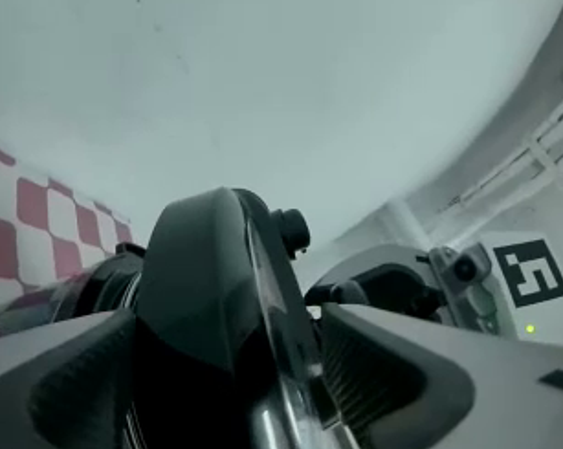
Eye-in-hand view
camera range to pixel [24, 198]: 29.9 centimetres.
pixel [281, 85] or pixel [404, 219] in front: Pixel [281, 85].
depth separation pixel [94, 197] to pixel [428, 98]: 35.5 centimetres.
pixel [268, 96] observed depth: 48.0 centimetres.
